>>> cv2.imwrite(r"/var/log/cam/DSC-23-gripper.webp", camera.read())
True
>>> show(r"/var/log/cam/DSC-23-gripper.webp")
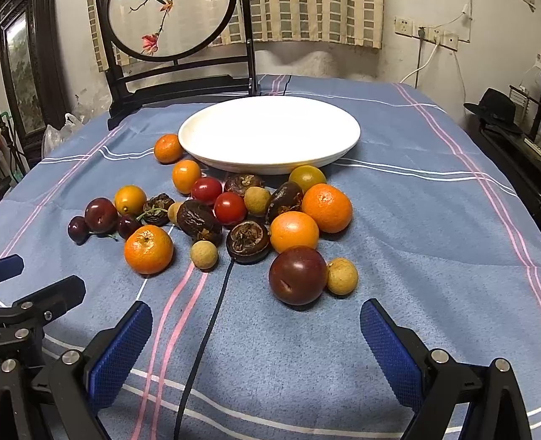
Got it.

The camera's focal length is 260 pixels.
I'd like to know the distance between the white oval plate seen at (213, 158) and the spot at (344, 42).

36.4 in

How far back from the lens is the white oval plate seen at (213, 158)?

10.6 in

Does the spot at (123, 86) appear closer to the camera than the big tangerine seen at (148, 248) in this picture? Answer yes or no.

no

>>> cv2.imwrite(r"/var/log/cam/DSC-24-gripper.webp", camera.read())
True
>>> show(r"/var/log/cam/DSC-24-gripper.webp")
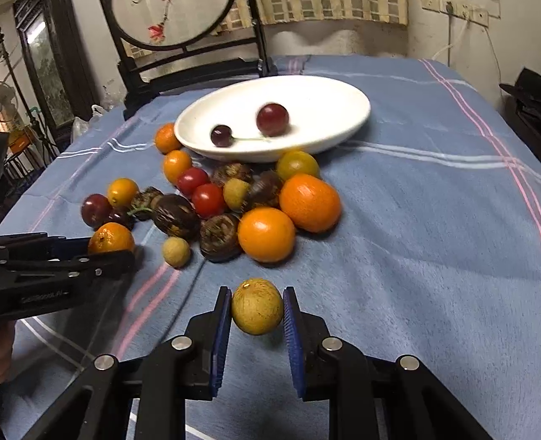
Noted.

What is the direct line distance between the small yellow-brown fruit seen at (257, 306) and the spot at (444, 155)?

10.6 in

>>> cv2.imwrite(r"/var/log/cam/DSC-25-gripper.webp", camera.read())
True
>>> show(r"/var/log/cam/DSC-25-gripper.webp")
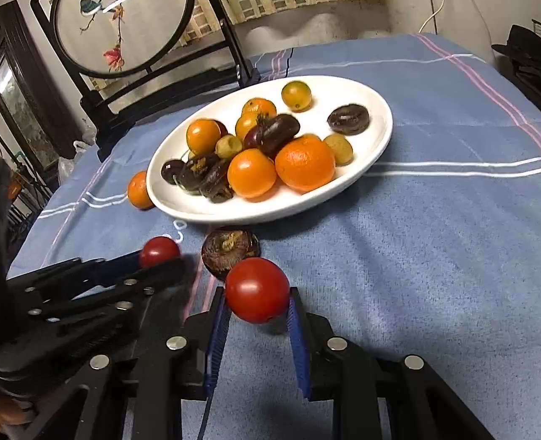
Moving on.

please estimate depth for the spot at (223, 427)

4.3 in

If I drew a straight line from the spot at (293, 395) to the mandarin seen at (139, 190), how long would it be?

9.7 in

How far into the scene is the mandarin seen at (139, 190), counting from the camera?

10.1 in

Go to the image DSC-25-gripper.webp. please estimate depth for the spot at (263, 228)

7.8 in

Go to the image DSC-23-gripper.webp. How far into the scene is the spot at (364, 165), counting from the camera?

12.5 in

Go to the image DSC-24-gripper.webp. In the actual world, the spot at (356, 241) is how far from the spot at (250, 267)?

3.0 in

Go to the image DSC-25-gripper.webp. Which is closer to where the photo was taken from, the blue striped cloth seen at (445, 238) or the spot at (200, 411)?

the spot at (200, 411)

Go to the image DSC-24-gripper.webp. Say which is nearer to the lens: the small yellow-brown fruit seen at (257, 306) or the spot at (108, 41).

the small yellow-brown fruit seen at (257, 306)

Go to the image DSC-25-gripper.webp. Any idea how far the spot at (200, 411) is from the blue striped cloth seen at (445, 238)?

7.6 in

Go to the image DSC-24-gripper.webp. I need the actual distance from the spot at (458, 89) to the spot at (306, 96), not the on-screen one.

12.4 in

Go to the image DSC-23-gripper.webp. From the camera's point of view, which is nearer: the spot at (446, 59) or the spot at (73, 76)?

the spot at (446, 59)

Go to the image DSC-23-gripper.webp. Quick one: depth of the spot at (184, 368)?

5.5 in

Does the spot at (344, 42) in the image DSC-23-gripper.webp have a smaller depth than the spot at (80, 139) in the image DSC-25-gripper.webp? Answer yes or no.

yes

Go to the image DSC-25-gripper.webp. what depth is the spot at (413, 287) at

5.3 in

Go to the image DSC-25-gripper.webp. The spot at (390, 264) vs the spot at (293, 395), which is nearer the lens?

the spot at (293, 395)

